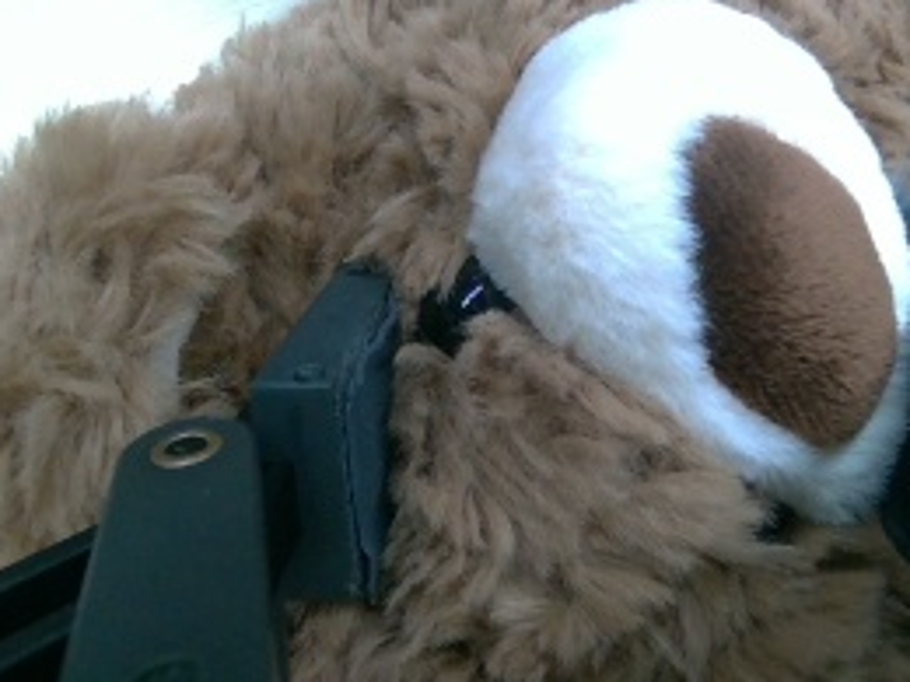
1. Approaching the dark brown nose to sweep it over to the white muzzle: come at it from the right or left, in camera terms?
Right
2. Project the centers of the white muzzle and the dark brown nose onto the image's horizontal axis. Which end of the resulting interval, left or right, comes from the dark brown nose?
Right
